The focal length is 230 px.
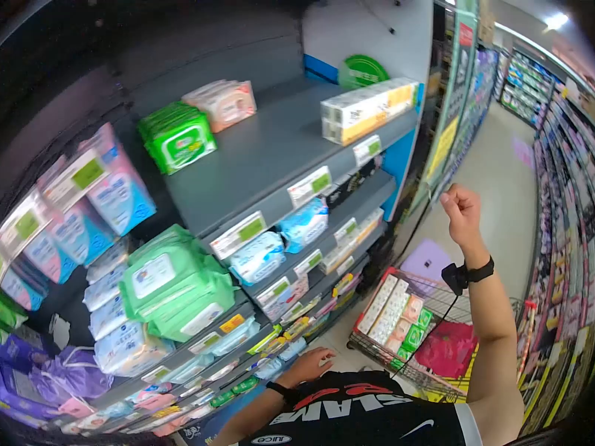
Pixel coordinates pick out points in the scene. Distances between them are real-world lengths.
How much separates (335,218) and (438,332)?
0.89m

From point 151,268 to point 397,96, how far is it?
0.60 m

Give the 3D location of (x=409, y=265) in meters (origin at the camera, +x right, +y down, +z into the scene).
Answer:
(0.670, 0.258, 1.227)

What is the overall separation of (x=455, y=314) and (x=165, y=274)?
122.9 centimetres

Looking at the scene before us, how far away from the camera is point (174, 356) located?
1.275ft

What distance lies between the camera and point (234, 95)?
1.392ft

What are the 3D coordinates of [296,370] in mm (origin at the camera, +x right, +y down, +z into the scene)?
(3, 383, 505)

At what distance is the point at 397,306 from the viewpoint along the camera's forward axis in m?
0.90

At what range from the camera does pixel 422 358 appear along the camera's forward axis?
0.83 m

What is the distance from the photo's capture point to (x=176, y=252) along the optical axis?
38.0 cm

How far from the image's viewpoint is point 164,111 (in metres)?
0.43

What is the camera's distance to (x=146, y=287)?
1.103 ft

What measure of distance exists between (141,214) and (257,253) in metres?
0.24

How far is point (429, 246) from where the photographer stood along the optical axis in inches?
51.11

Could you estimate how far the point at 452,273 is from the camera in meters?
0.35

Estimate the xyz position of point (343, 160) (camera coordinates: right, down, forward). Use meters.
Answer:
(0.082, -0.108, 0.382)

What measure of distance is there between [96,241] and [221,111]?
1.176 ft
